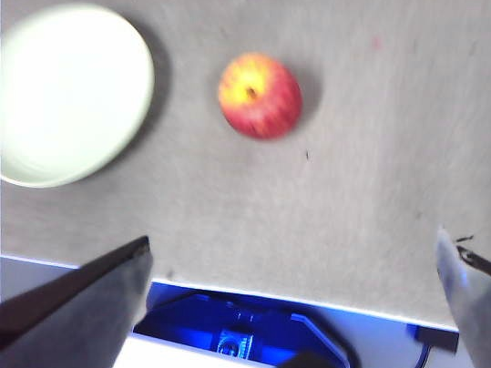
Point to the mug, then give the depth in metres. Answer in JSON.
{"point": null, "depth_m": null}
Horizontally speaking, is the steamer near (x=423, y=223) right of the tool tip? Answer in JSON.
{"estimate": null}
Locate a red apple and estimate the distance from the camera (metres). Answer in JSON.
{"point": [259, 94], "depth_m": 0.34}
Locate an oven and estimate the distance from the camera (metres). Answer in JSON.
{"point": null, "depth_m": null}
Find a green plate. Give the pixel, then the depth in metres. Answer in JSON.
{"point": [65, 90], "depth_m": 0.44}
